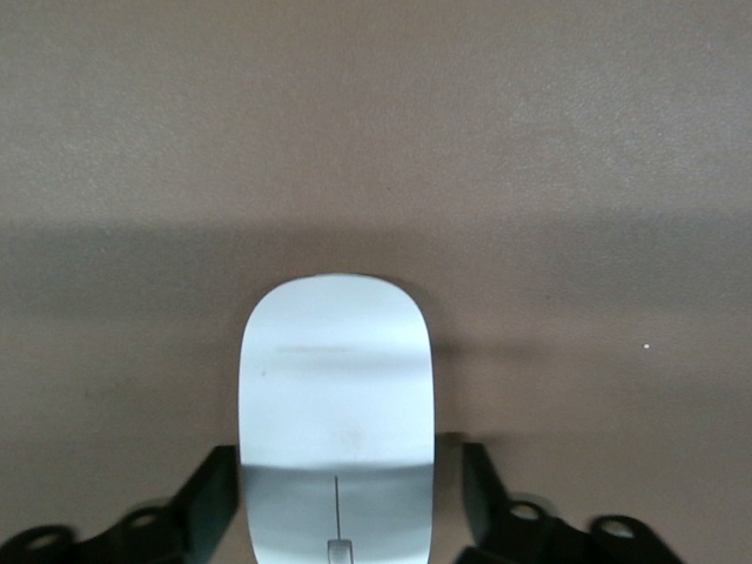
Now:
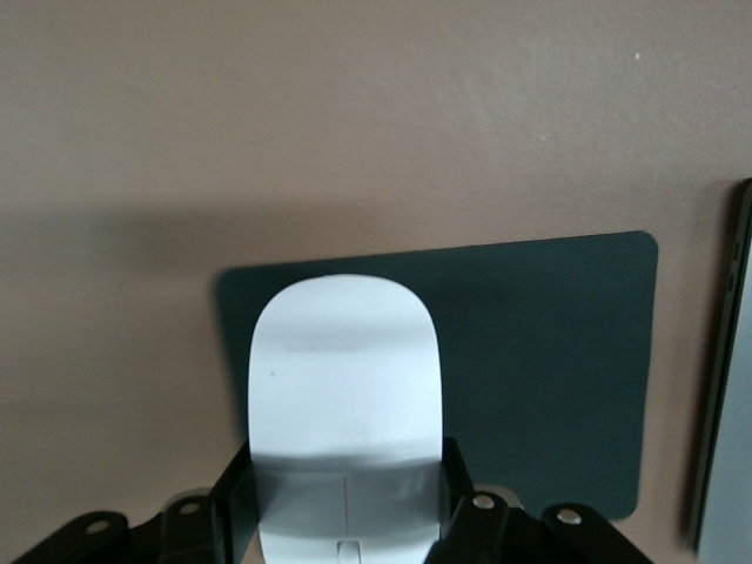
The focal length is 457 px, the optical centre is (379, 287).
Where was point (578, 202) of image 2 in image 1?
out of view
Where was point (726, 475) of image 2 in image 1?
out of view
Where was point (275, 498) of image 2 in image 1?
moved
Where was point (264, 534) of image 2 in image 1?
moved
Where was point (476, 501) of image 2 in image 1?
on the gripper
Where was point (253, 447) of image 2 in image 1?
moved
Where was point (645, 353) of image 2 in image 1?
out of view
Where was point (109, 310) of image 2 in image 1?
out of view
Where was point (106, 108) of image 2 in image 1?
out of view
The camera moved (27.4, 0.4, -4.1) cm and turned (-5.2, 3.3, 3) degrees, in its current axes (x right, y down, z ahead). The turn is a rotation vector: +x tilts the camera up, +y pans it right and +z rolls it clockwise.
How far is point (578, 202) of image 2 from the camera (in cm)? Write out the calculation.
Same point in image 1: out of view, so can't triangulate
Depth by eye ≈ 20.1 cm
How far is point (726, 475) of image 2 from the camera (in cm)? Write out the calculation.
Same point in image 1: out of view, so can't triangulate
Depth by eye ≈ 24.3 cm
